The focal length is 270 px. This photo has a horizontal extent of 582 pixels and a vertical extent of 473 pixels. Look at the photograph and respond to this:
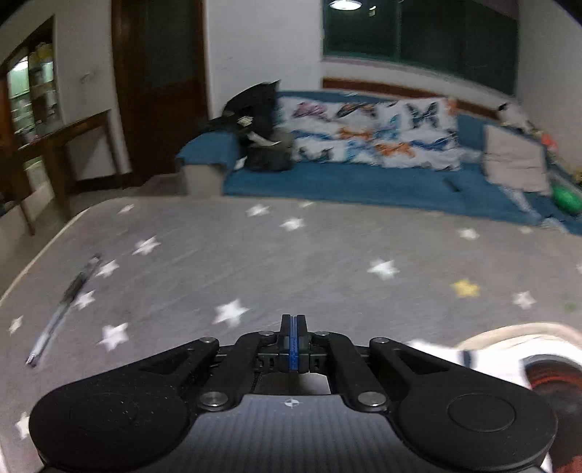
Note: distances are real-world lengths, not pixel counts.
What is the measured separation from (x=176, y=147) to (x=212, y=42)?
3.038ft

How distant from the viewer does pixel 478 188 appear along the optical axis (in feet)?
4.151

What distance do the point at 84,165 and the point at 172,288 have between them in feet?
8.941

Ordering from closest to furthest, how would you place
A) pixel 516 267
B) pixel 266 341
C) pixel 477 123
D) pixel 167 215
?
pixel 266 341 < pixel 516 267 < pixel 167 215 < pixel 477 123

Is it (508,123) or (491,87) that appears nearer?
(508,123)

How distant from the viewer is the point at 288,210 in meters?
0.328

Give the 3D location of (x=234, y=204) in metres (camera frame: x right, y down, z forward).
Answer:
(-0.077, -0.065, 0.344)

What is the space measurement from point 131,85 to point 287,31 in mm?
1315

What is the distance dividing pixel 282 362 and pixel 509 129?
223.6 cm

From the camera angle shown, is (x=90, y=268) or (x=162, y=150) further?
(x=162, y=150)

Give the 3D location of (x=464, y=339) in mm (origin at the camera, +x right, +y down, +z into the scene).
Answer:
(135, 67, 177)

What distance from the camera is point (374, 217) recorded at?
1.042 feet

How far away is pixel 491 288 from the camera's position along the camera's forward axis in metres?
0.218

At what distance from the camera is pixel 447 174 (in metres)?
1.381

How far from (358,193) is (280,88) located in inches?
41.84

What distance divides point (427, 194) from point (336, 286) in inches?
44.49

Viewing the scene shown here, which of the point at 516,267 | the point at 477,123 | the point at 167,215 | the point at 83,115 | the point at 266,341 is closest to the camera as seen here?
the point at 266,341

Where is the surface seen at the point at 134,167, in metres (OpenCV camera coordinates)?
(-1.389, -0.755, 1.985)

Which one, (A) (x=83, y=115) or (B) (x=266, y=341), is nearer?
(B) (x=266, y=341)

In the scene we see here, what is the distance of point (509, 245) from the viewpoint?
0.896 feet

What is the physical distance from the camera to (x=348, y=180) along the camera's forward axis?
1216 mm

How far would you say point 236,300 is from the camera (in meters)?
0.216

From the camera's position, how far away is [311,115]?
1.464 m
